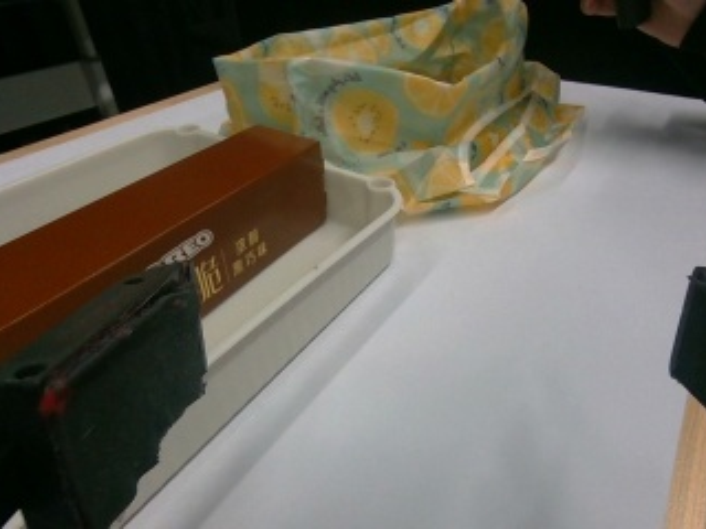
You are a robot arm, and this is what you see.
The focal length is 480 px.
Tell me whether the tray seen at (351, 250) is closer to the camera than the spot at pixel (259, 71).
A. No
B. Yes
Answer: B.
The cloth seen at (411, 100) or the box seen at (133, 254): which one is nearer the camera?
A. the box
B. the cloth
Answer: A.
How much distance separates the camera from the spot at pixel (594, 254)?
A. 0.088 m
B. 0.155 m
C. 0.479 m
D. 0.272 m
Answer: D.
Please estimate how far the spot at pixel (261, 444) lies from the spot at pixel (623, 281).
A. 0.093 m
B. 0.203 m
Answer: B.
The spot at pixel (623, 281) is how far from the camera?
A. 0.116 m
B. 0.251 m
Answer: B.
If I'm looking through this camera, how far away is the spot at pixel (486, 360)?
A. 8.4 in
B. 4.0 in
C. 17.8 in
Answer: A.
